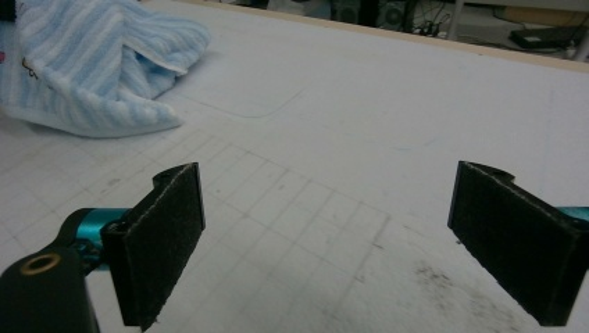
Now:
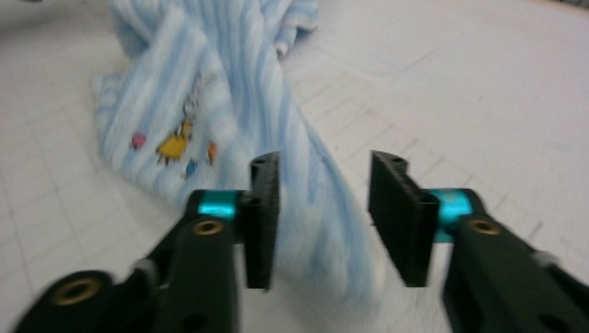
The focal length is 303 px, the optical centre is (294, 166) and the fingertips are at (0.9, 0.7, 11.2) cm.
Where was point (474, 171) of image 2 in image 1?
[336, 185]
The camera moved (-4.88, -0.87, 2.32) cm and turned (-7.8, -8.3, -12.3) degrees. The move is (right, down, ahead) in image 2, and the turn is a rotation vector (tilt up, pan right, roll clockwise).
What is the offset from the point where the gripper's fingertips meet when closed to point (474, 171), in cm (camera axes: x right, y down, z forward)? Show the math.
Match in image 1: (336, 185)
Lens distortion: small
With the camera's turn undone = (336, 185) rotated by (7.8, 8.3, 12.3) degrees = (381, 157)
Disparity in x = 381 − 474 = -93 px
Pixels from centre = 381 − 294 = 87 px
Depth = (focal length × move right − pixels from centre × move ahead) / disparity = (303 × (-4.88) − 87 × 2.32) / (-93) = (-1478.64 − 201.84) / (-93) = -1680.48 / (-93) = 18.1 cm
Right of the camera = (x − centre x) × depth / focal length = (474 − 294) × 18.1 / 303 = 10.8 cm
Down from the camera = (y − centre y) × depth / focal length = (171 − 166) × 18.1 / 303 = 0.3 cm
Offset = (right, down, depth) − fingertips = (10.8, 0.3, 18.1) − (0.9, 0.7, 11.2) = (9.9, -0.4, 6.9) cm
Would the fingertips close on that exact spot? no
